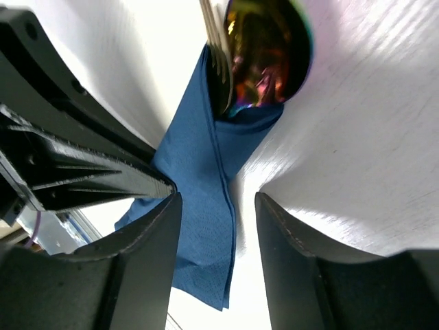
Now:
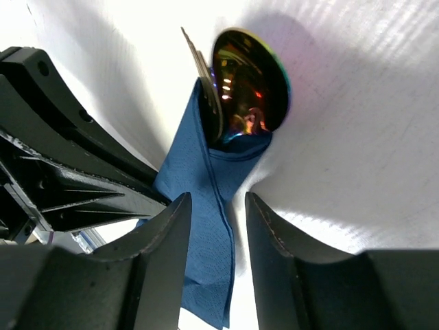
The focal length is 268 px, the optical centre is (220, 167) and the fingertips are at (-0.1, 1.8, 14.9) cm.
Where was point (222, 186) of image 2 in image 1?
[227, 162]
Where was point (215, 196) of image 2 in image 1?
[218, 172]
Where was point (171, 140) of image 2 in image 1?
[171, 116]
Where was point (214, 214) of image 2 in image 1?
[216, 192]
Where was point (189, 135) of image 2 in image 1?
[194, 107]
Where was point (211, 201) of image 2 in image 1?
[214, 178]
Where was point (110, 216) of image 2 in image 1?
[105, 195]
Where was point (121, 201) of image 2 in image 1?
[117, 179]
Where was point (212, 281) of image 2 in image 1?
[211, 262]
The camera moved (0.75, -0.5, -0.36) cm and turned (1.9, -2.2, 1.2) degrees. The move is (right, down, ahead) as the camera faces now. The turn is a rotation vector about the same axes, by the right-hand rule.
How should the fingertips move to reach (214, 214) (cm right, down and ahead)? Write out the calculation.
In image 1: (216, 192)
Lens distortion: small
Without the rotation = (216, 192) rotated by (-1.9, 2.2, -1.2) degrees = (227, 201)
Parallax in x = 227 - 214 = 13 px
Pixels from centre = 227 - 220 = 7 px
Depth = (focal length × move right - pixels from centre × move ahead) / parallax = (268 × 0.75 - 7 × (-0.36)) / 13 = (201 - (-2.52)) / 13 = 203.52 / 13 = 15.7 cm
Right of the camera = (x - centre x) × depth / focal length = (214 - 220) × 15.7 / 268 = -0.4 cm
Down from the camera = (y - centre y) × depth / focal length = (214 - 167) × 15.7 / 268 = 2.8 cm
From the fingertips = (right, down, depth) - fingertips = (-0.4, 2.8, 15.7) - (-0.1, 1.8, 14.9) = (-0.3, 1.0, 0.8) cm
Between the fingers? maybe
